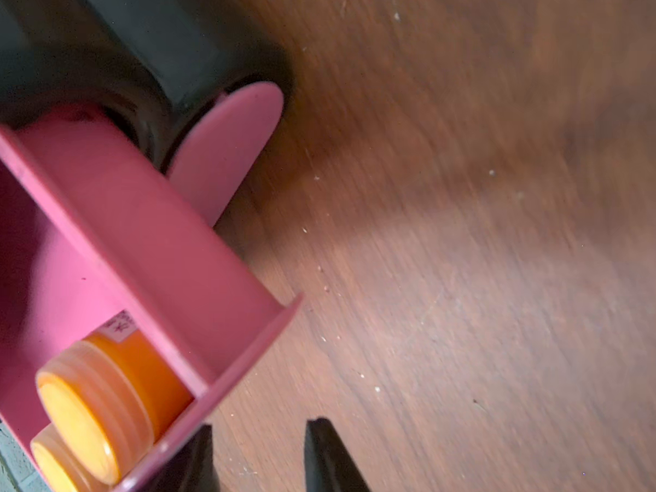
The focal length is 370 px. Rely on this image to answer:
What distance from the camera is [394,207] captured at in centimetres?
13.5

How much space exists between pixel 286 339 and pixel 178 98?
128 millimetres

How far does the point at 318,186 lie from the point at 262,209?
32 millimetres

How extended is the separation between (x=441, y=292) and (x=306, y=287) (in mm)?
58

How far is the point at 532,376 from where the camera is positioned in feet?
0.446

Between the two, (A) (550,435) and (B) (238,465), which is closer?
(A) (550,435)

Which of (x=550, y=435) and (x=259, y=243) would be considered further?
(x=259, y=243)

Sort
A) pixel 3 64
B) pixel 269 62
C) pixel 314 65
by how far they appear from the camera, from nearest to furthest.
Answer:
pixel 3 64 < pixel 269 62 < pixel 314 65

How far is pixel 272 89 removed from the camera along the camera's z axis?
0.373 feet

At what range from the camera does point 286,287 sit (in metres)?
0.174

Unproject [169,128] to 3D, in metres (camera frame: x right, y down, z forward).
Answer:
(-0.042, -0.029, 0.090)

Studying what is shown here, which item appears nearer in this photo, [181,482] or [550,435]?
[181,482]

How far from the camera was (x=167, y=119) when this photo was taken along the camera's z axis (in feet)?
0.288

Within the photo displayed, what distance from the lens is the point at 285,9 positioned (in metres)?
0.125

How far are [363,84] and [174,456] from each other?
0.112 meters

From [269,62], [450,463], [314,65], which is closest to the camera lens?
[269,62]

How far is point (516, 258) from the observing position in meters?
0.123

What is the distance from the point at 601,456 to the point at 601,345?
3.8 centimetres

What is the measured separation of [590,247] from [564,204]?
13 millimetres

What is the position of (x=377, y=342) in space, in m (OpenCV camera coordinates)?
(0.019, 0.037, 0.161)

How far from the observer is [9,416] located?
0.149m

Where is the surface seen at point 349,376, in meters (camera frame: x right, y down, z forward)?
(0.008, 0.056, 0.176)

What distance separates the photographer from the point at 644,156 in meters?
0.102
